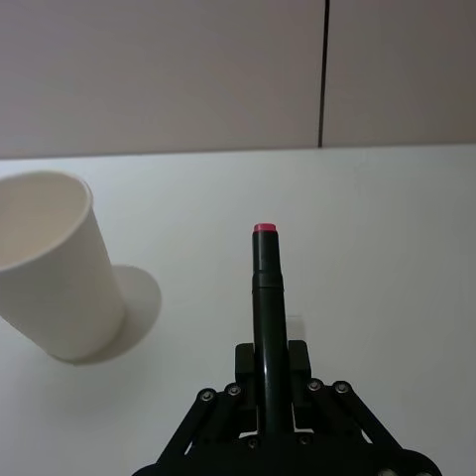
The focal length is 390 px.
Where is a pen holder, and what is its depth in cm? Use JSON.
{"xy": [41, 269], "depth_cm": 19.2}
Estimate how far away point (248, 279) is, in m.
0.318
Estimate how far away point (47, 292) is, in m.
0.206
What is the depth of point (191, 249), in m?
0.344
